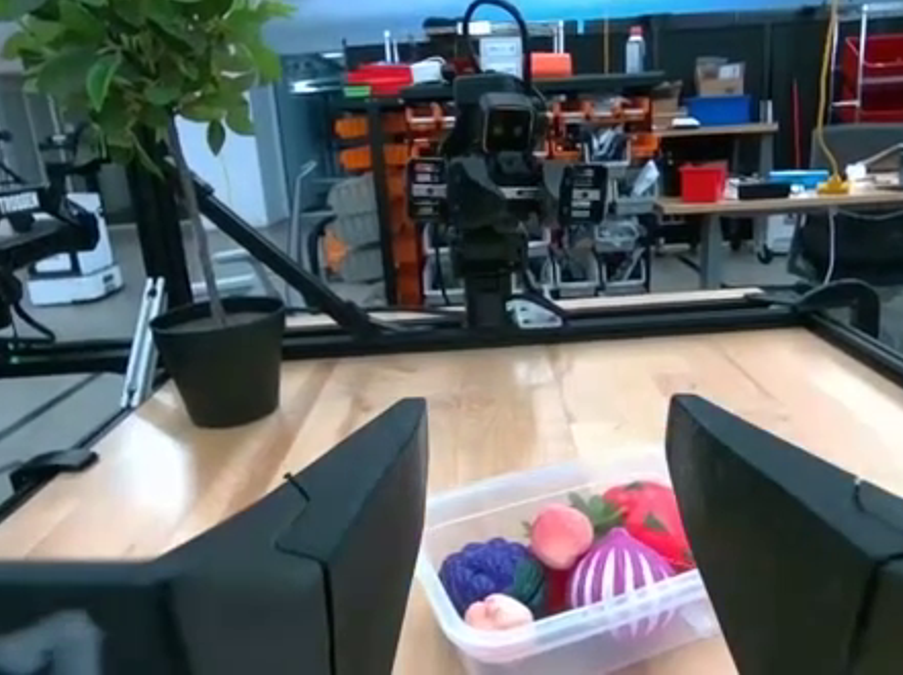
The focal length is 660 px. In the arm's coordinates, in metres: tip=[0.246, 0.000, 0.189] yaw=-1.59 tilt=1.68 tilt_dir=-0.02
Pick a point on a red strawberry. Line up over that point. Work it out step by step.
Red strawberry: pixel (648, 516)
Spot straight below the gripper: below the picture
Error right in the picture ≈ 0.066 m
Error up in the picture ≈ 0.206 m
Picture right, in the arm's axes = (cos(yaw), sin(yaw)) = (cos(-1.59), sin(-1.59)) = (-0.019, -1.000)
Picture up, in the arm's axes = (-sin(yaw), cos(yaw)) = (1.000, -0.019)
Move = error right × picture right + error up × picture up = 0.066 × (-0.019, -1.000) + 0.206 × (1.000, -0.019) = (0.205, -0.070) m
Target = tip + move = (0.246, 0.000) + (0.205, -0.070) = (0.451, -0.070) m
Length of the move = √(0.205² + (-0.070)²) = 0.217 m
Lined up before the move (within 0.02 m)? 0.217 ≥ 0.02, so no
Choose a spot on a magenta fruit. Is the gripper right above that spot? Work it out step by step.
Magenta fruit: pixel (613, 571)
Spot straight below the gripper: below the picture
Error right in the picture ≈ 0.040 m
Error up in the picture ≈ 0.162 m
Picture right, in the arm's axes = (cos(yaw), sin(yaw)) = (cos(-1.59), sin(-1.59)) = (-0.019, -1.000)
Picture up, in the arm's axes = (-sin(yaw), cos(yaw)) = (1.000, -0.019)
Move = error right × picture right + error up × picture up = 0.040 × (-0.019, -1.000) + 0.162 × (1.000, -0.019) = (0.161, -0.043) m
Target = tip + move = (0.246, 0.000) + (0.161, -0.043) = (0.407, -0.043) m
Length of the move = √(0.161² + (-0.043)²) = 0.167 m
Lined up (within 0.02 m)? 0.167 ≥ 0.02, so no
